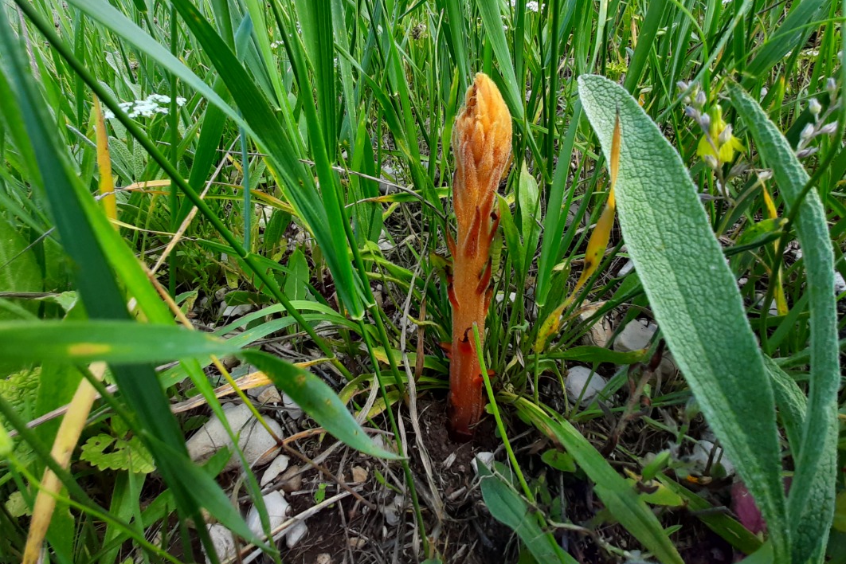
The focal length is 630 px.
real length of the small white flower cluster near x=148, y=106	6 centimetres.
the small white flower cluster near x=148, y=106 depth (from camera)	42 centimetres.
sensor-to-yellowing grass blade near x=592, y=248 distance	26 centimetres.
